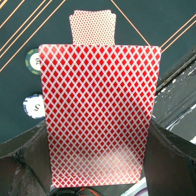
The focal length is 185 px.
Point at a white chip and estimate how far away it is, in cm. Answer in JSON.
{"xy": [33, 105], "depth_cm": 29.4}
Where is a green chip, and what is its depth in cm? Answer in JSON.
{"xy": [32, 61], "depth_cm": 28.0}
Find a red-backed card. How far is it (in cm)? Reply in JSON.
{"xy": [92, 26], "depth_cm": 27.8}
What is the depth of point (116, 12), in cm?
27.4
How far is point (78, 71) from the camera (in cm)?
9.6
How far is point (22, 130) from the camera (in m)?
0.320
